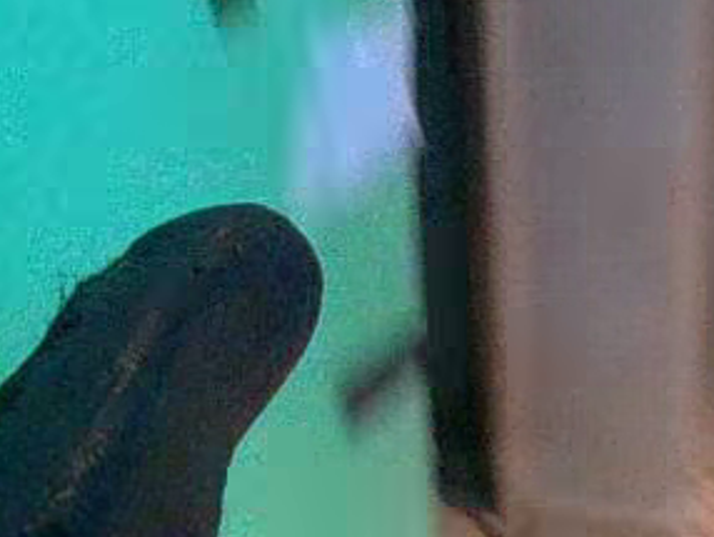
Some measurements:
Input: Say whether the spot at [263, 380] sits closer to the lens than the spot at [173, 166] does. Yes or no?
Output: Yes.
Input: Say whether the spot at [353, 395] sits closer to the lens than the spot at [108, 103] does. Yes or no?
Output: No.
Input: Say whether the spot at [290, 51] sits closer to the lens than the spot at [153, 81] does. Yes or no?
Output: No.
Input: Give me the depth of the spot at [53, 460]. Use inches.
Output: 2.6 inches.
